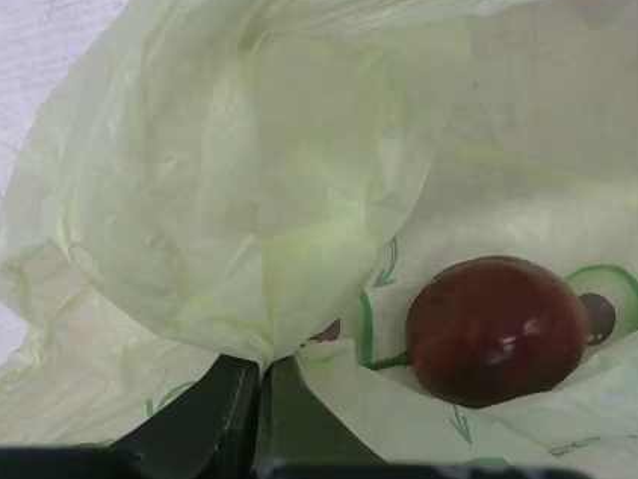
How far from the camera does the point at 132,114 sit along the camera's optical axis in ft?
0.32

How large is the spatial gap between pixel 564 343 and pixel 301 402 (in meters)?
0.14

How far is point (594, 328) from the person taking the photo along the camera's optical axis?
0.26 m

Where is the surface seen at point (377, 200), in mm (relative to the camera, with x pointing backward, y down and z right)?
(-131, -8, 12)

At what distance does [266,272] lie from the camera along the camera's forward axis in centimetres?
11.5

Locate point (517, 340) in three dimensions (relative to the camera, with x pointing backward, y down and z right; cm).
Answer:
(-20.5, 3.5, 6.8)

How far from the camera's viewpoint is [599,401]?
20.3 centimetres

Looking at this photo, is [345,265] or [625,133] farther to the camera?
[625,133]

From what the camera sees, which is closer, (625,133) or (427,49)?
(427,49)

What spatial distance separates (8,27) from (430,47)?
0.20m

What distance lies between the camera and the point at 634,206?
0.867 ft

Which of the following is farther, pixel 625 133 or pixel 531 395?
pixel 625 133

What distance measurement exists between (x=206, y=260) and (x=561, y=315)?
0.15 m

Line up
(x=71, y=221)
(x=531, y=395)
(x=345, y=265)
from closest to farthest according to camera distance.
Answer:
(x=71, y=221), (x=345, y=265), (x=531, y=395)

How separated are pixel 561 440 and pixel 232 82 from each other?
6.80 inches

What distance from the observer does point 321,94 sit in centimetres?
11.8

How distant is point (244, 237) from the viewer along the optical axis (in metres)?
0.11

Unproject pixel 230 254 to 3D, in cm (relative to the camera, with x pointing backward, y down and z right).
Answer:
(-11.0, 0.3, -1.6)

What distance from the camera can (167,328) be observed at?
112 millimetres

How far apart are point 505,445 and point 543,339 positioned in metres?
0.04

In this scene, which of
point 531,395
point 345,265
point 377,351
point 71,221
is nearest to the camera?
point 71,221

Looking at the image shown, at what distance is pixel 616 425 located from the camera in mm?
203
